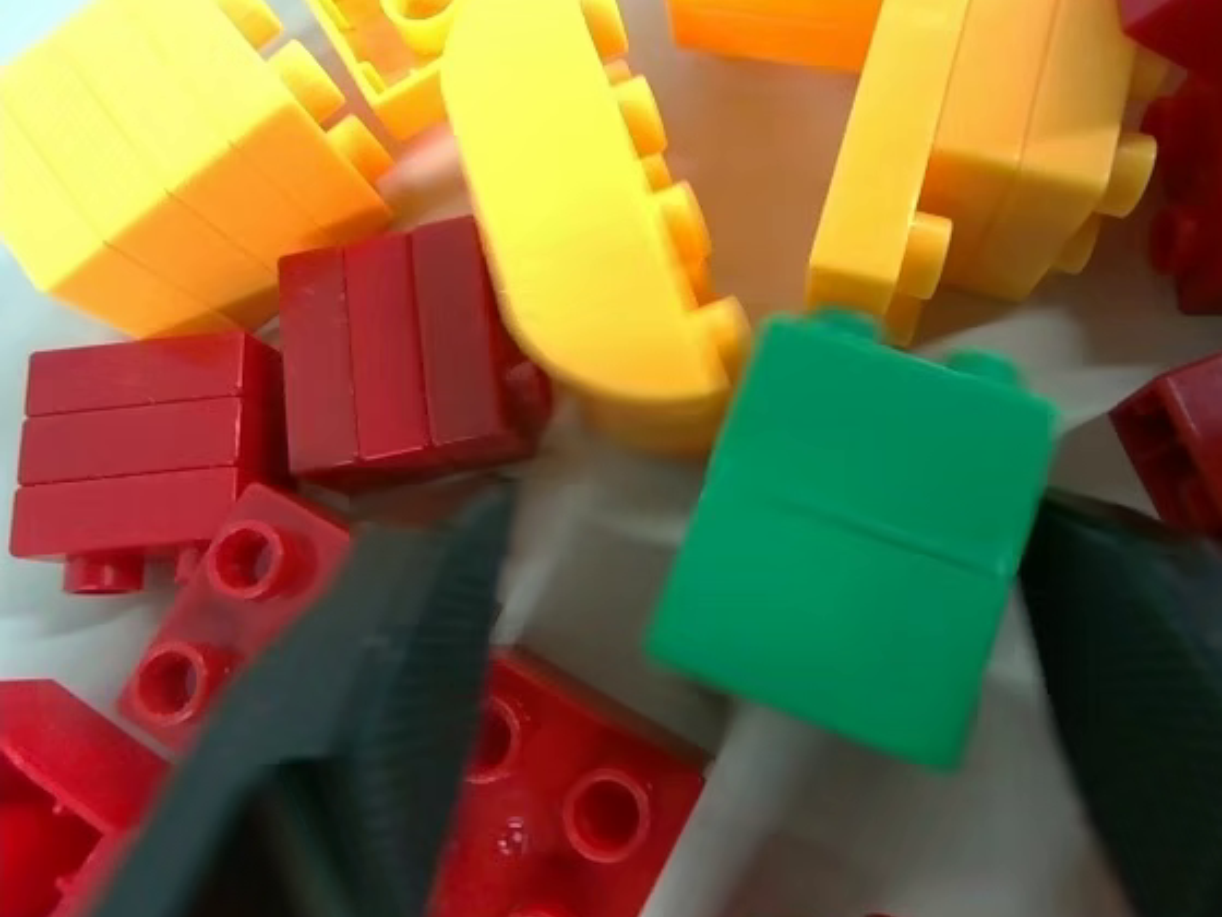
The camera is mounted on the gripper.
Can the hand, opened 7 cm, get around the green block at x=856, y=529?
yep
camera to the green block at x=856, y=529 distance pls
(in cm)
8.5
